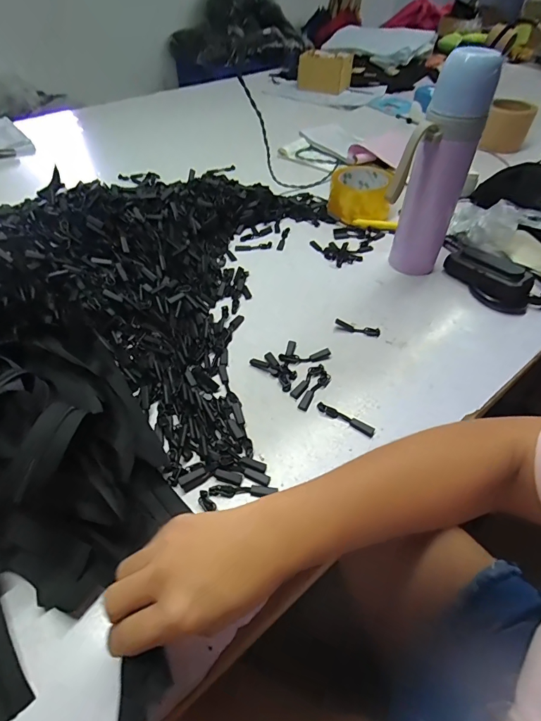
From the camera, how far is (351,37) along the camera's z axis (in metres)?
1.229

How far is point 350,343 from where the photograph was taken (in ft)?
1.515

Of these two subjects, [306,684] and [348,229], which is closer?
[306,684]

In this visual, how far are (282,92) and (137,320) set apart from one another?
1064mm

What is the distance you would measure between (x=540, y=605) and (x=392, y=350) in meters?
0.299

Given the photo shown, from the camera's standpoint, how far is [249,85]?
1243 millimetres

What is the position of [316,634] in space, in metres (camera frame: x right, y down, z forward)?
(0.046, 0.274, 0.391)

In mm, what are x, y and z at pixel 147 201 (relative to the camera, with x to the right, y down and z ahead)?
(-173, -223, 549)

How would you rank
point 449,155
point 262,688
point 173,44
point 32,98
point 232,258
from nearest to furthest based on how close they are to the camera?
point 262,688 → point 449,155 → point 232,258 → point 32,98 → point 173,44

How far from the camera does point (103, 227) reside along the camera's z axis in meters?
0.492

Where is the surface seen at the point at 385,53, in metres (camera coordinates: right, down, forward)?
(0.350, -0.935, 1.190)

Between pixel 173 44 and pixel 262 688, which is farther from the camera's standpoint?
pixel 173 44

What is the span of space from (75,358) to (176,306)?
0.422ft

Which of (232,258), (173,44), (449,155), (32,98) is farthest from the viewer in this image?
(173,44)

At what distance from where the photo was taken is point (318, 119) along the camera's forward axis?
1094 mm

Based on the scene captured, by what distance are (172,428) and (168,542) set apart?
150 mm

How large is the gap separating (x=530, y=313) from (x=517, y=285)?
0.047m

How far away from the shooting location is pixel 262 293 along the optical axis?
0.519 meters

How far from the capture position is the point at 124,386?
392 millimetres

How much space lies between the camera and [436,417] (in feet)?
1.297

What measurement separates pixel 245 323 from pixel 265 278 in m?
0.092

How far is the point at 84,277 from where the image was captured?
447 mm
